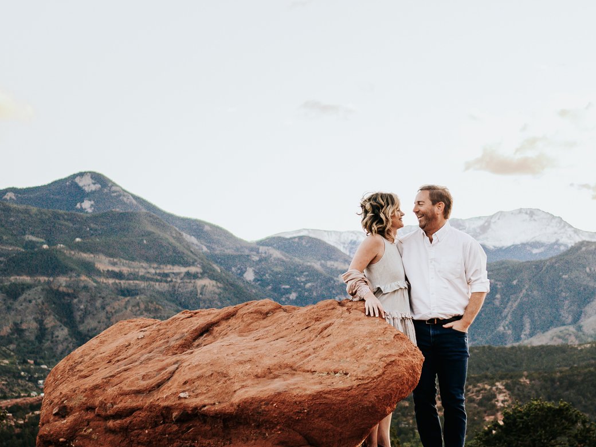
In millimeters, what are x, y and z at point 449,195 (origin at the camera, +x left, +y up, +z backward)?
(-2132, 362, -8767)

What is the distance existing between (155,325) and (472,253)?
650cm

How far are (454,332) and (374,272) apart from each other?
1407 millimetres

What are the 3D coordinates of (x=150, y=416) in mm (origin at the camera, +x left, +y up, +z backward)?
(1880, -2632, -9229)

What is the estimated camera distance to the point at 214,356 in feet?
32.8

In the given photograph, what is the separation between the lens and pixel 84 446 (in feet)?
32.3

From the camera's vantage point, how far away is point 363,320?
9.34 m

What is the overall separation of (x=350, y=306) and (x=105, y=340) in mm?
4918

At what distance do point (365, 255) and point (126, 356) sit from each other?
4737 millimetres

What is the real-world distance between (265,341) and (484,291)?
3528mm

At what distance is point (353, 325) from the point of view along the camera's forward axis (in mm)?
9318

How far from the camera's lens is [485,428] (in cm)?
4372

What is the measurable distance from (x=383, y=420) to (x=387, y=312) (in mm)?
2000

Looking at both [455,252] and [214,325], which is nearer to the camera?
[455,252]

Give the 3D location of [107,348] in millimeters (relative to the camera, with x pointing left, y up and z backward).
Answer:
(3100, -2189, -11892)

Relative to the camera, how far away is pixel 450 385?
8700 millimetres

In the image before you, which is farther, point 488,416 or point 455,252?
point 488,416

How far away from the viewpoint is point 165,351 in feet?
36.3

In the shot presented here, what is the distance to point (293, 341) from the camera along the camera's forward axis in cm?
984

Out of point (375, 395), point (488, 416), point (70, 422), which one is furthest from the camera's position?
point (488, 416)

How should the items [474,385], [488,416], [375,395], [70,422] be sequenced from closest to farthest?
[375,395], [70,422], [488,416], [474,385]

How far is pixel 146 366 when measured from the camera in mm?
10480

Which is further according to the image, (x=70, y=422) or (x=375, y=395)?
(x=70, y=422)
